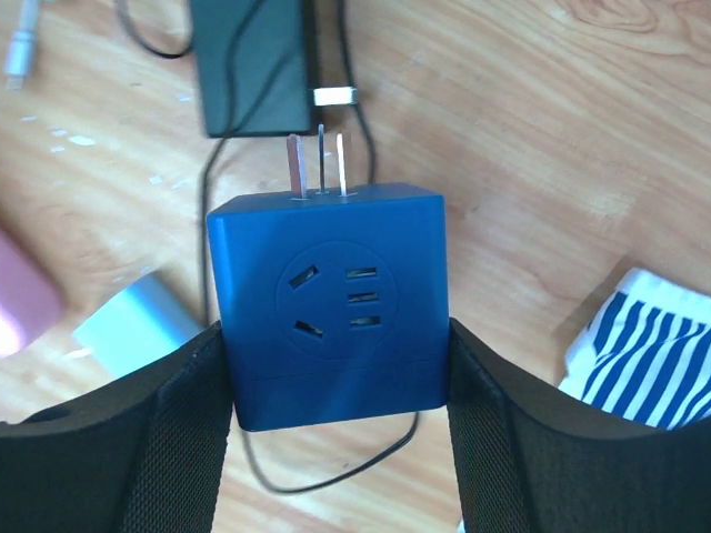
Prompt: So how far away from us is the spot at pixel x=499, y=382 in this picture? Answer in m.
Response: 0.091m, roughly.

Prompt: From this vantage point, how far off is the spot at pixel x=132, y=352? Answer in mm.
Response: About 221mm.

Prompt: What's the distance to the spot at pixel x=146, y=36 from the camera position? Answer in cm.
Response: The camera is 20.6cm from the spot at pixel x=146, y=36.

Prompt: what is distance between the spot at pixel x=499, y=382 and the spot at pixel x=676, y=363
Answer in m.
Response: Around 0.177m, point to point.

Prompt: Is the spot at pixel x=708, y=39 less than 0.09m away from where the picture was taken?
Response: no

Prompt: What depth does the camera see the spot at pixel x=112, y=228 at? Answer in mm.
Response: Depth: 235mm.

